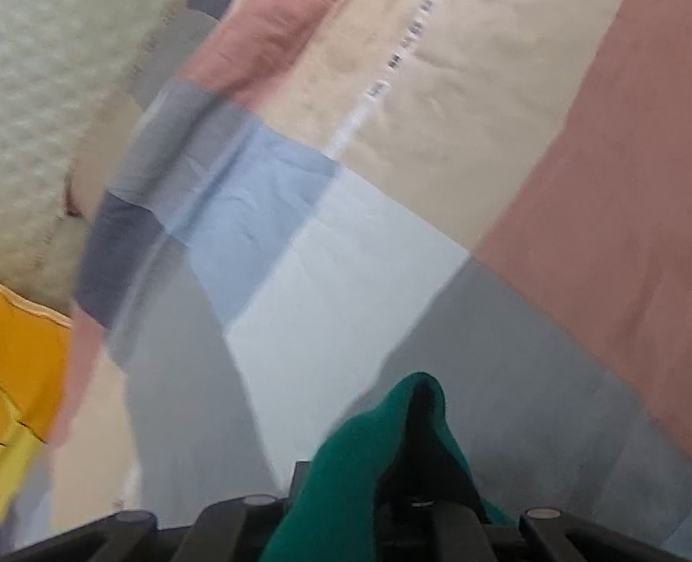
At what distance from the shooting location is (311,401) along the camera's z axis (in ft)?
1.08

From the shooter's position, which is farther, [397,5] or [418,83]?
[397,5]

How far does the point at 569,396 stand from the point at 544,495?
38 millimetres

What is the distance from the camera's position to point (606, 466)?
175mm

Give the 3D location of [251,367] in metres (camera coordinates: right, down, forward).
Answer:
(-0.066, 0.060, 0.402)

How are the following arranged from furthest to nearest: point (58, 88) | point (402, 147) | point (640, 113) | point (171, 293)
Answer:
point (58, 88), point (171, 293), point (402, 147), point (640, 113)

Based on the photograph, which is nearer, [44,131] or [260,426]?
[260,426]

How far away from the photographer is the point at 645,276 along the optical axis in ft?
0.65

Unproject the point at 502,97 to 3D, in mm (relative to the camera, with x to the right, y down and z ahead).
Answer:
(92, -110, 325)

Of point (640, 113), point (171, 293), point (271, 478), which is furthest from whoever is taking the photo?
point (171, 293)

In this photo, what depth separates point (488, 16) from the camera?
37.3 cm

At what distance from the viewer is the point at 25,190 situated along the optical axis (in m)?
0.93

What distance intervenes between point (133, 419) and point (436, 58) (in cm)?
44.1

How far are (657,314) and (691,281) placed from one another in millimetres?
18

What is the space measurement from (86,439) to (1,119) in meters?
0.61

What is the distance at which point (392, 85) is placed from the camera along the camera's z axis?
0.44 meters

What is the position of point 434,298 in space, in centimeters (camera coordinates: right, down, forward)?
(4.5, 0.8, 29.3)

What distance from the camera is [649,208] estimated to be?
21.1 centimetres

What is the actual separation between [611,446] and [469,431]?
6.8 centimetres

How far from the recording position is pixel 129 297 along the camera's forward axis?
67.0 centimetres

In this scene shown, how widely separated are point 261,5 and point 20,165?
57.6 cm

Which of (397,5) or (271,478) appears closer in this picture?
(271,478)

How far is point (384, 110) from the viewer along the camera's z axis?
0.43 meters
